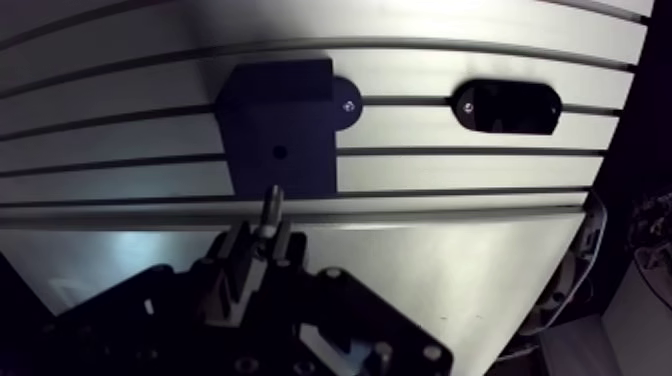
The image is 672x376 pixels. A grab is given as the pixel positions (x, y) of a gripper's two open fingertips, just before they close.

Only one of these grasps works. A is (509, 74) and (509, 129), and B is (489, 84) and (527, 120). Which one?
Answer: A

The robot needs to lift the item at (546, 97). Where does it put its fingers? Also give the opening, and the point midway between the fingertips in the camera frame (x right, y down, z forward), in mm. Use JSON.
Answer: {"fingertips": [[506, 139], [518, 63]], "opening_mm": 73, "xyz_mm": [151, -79, 288]}

